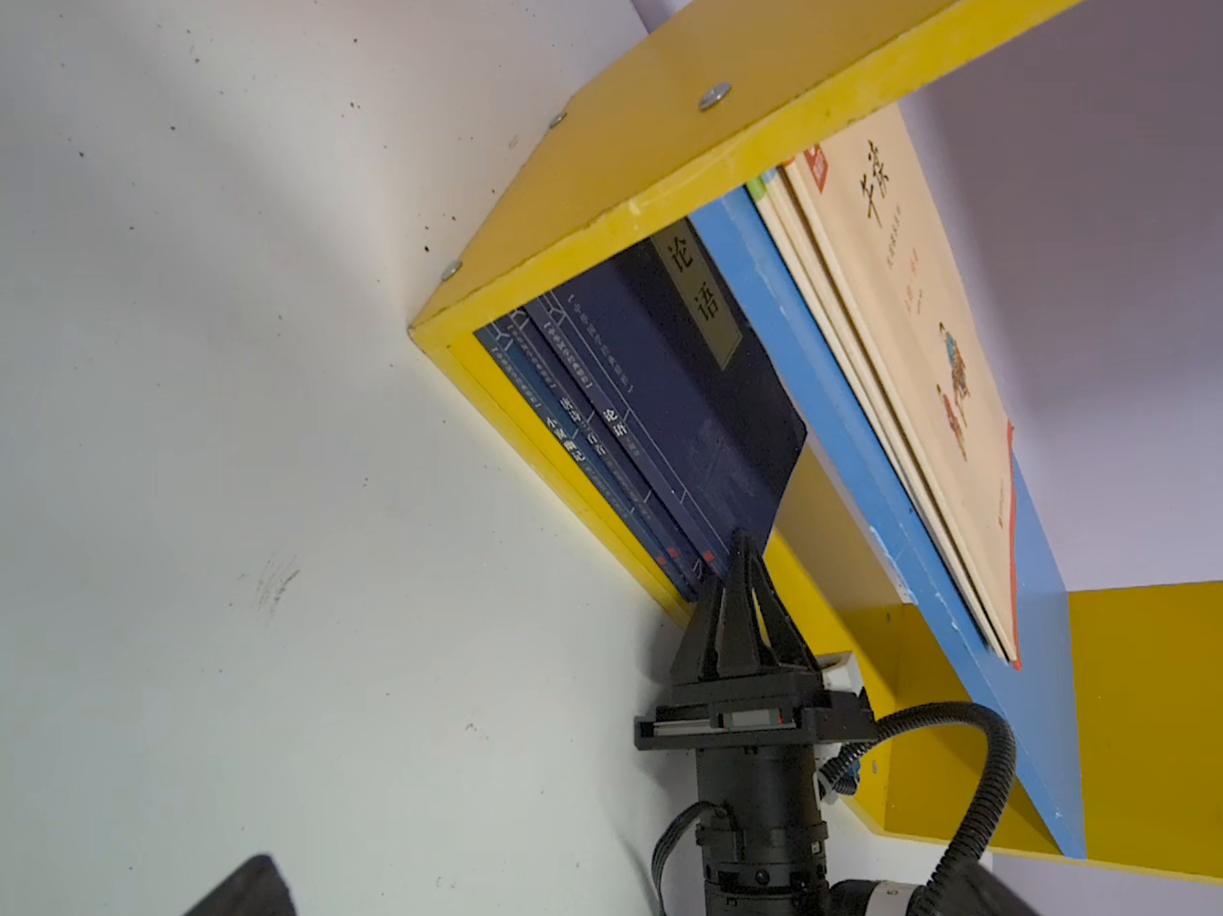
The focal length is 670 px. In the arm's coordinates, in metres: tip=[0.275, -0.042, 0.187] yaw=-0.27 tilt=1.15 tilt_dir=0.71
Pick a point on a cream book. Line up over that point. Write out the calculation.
Cream book: at (859, 187)
Going straight down, the gripper lands at: (170, 845)
Error right in the picture ≈ 0.122 m
Error up in the picture ≈ 0.210 m
Picture right, in the arm's axes = (cos(yaw), sin(yaw)) = (cos(-0.27), sin(-0.27)) = (0.964, -0.267)
Picture up, in the arm's axes = (-sin(yaw), cos(yaw)) = (0.267, 0.964)
Move = error right × picture right + error up × picture up = 0.122 × (0.964, -0.267) + 0.210 × (0.267, 0.964) = (0.174, 0.170) m
New position = tip + move = (0.275, -0.042) + (0.174, 0.170) = (0.449, 0.128) m
Length of the move = √(0.174² + 0.170²) = 0.243 m
Lined up before moving (within 0.02 m)? 0.243 ≥ 0.02, so no
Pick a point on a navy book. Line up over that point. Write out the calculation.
Navy book: at (646, 329)
Going straight down, the gripper lands at: (170, 845)
Error right in the picture ≈ 0.144 m
Error up in the picture ≈ 0.215 m
Picture right, in the arm's axes = (cos(yaw), sin(yaw)) = (cos(-0.27), sin(-0.27)) = (0.964, -0.267)
Picture up, in the arm's axes = (-sin(yaw), cos(yaw)) = (0.267, 0.964)
Move = error right × picture right + error up × picture up = 0.144 × (0.964, -0.267) + 0.215 × (0.267, 0.964) = (0.196, 0.169) m
New position = tip + move = (0.275, -0.042) + (0.196, 0.169) = (0.471, 0.127) m
Length of the move = √(0.196² + 0.169²) = 0.259 m
Lined up before moving (within 0.02 m)? 0.259 ≥ 0.02, so no
